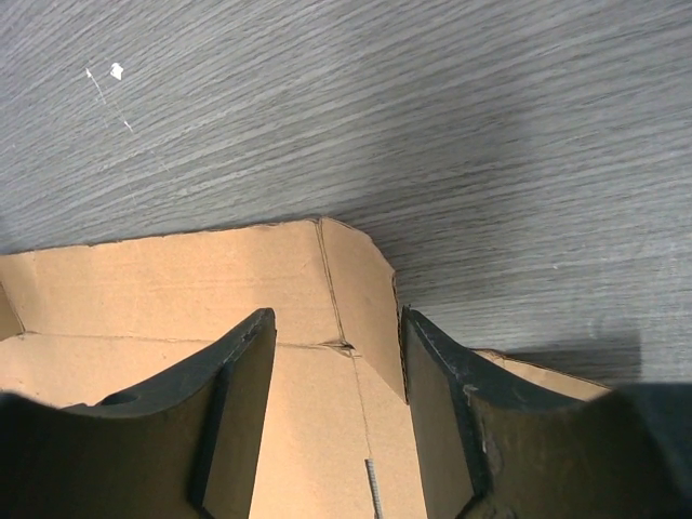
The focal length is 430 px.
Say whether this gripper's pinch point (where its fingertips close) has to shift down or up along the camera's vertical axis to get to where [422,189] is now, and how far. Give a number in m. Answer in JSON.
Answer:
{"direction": "up", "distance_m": 0.045}

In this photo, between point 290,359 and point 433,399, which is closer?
point 433,399

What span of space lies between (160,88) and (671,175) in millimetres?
198

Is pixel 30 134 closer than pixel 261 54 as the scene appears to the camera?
No

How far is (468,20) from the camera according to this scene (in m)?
0.133

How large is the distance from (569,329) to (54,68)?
26.4cm

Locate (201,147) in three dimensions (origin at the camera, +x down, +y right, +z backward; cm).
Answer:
(-5.3, -6.2, -19.0)

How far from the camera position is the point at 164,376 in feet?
0.289

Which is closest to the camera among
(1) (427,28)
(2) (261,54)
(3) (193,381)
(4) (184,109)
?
(3) (193,381)

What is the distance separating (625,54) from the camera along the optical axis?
4.74 inches

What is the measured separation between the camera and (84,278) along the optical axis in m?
0.253

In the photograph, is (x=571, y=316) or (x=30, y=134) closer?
(x=571, y=316)

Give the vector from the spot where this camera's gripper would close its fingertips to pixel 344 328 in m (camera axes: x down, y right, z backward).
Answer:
(0.007, 0.004, -0.018)

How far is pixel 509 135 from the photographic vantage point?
139mm

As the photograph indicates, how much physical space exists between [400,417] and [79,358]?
0.228m

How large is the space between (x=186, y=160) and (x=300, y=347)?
0.101 meters

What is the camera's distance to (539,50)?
0.128 m

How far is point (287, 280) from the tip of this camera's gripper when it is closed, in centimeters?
4.4

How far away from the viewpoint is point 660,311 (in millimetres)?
136

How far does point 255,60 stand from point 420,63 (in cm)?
6.6

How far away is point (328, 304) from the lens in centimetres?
17.2

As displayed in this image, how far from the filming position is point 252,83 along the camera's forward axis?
0.560 feet

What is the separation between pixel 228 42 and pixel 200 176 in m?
0.059

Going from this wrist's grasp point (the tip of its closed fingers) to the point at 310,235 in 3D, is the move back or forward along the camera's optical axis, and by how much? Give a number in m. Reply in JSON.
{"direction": "forward", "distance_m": 0.028}

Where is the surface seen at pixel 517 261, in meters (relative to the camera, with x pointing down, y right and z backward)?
(-0.001, 0.063, -0.150)

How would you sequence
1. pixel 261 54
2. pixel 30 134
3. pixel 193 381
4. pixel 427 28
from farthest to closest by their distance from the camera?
pixel 30 134 > pixel 261 54 > pixel 427 28 > pixel 193 381

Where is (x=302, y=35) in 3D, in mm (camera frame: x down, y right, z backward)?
(-85, -14, -157)
